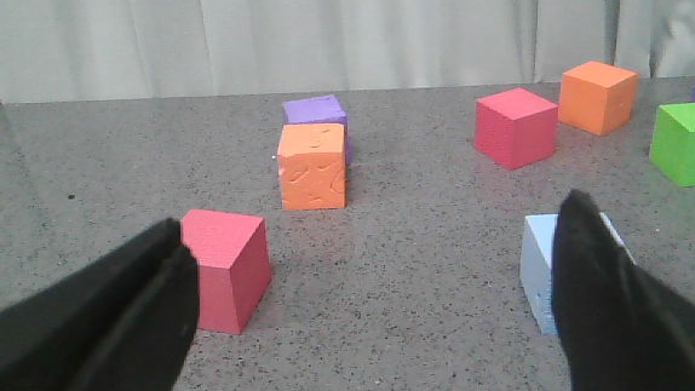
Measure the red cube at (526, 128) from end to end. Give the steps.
Actual span ≈ 8.3 cm
Endpoints: (476, 128), (556, 128)
Apparent span = 556 - 476 = 80 px
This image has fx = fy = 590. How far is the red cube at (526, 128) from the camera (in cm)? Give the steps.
Distance from the camera = focal length · actual span / apparent span = 590 · 8.3 / 80 = 61.2 cm
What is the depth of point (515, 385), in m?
0.385
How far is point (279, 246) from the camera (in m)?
0.522
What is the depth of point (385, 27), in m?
0.799
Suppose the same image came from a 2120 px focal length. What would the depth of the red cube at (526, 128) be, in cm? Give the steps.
Distance from the camera = focal length · actual span / apparent span = 2120 · 8.3 / 80 = 219.9 cm
